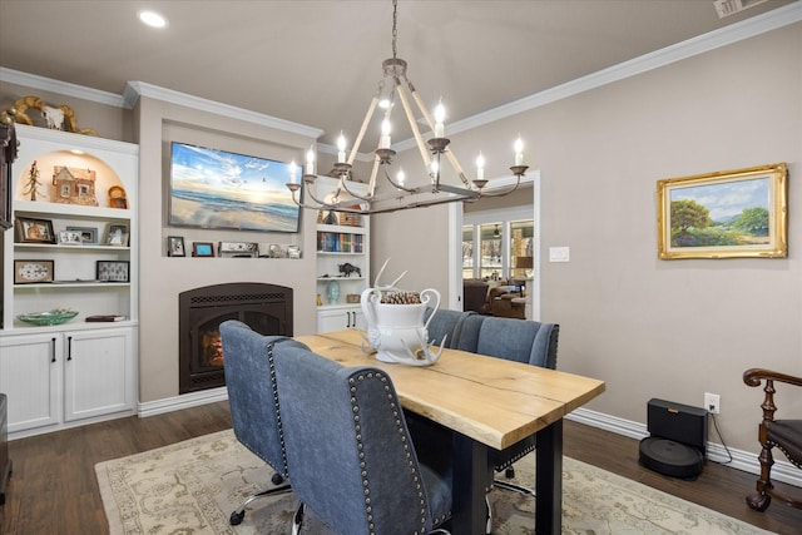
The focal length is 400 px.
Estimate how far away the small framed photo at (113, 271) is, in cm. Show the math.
Edge pixels: (95, 271), (130, 271)
Actual span ~ 29.5 cm
Span in pixels = 130 - 95 = 35 px
Distance = focal length * actual span / span in pixels = 400 * 29.5 / 35 = 337.1 cm
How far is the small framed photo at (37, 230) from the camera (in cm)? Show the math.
Edge pixels: (16, 229), (54, 232)
Actual span ~ 28.9 cm
Span in pixels = sqrt((54 - 16)**2 + (232 - 229)**2) = 38 px
Distance = focal length * actual span / span in pixels = 400 * 28.9 / 38 = 304.2 cm
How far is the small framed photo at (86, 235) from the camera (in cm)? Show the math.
Edge pixels: (65, 229), (98, 231)
Actual span ~ 27.0 cm
Span in pixels = sqrt((98 - 65)**2 + (231 - 229)**2) = 33 px
Distance = focal length * actual span / span in pixels = 400 * 27.0 / 33 = 327.3 cm
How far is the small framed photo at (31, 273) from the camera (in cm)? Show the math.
Edge pixels: (13, 272), (54, 272)
Actual span ~ 30.9 cm
Span in pixels = 54 - 13 = 41 px
Distance = focal length * actual span / span in pixels = 400 * 30.9 / 41 = 301.5 cm
